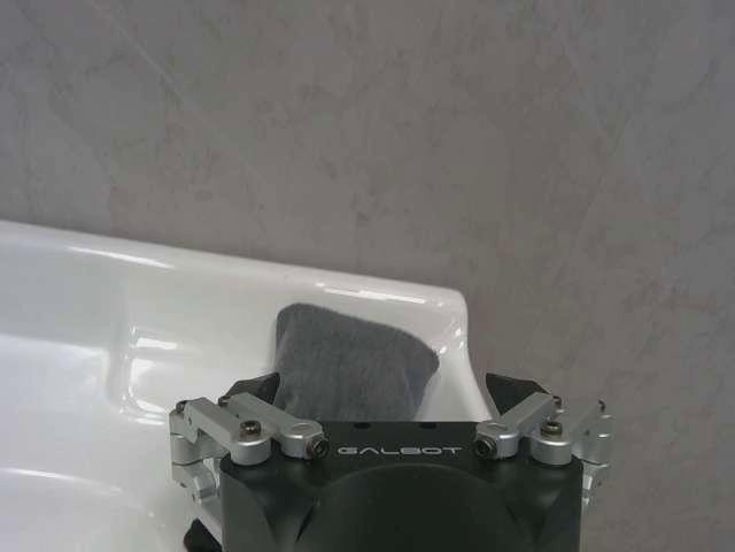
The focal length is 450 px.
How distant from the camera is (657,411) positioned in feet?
1.362

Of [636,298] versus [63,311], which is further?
[636,298]

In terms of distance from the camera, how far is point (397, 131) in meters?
0.269

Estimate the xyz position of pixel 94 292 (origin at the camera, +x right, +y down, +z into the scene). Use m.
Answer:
(-0.165, 0.009, 0.274)

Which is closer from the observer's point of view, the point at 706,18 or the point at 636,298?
the point at 706,18

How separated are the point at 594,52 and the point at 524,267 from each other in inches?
5.55

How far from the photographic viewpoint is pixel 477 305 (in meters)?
0.334

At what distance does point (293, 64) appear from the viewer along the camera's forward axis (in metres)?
0.247

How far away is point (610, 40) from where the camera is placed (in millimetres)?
254

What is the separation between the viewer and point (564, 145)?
0.282 metres

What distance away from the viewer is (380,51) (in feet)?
0.810

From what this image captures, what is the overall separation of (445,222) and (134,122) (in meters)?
0.198

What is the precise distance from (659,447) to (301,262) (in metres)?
0.409

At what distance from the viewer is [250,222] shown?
288 millimetres

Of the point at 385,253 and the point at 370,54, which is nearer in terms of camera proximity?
the point at 370,54

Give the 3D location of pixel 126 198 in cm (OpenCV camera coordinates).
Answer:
(-14.5, -4.9, 27.4)

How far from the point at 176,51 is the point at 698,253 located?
37.8 centimetres
